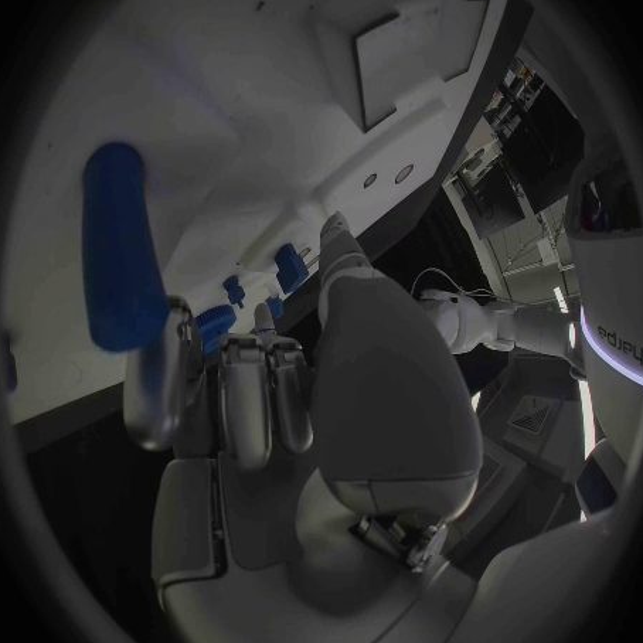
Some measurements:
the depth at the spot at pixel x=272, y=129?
Roughly 6.1 centimeters.

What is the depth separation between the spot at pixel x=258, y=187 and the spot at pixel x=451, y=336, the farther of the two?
Roughly 25.8 centimeters.

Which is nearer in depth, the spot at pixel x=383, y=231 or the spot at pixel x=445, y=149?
The spot at pixel x=445, y=149.

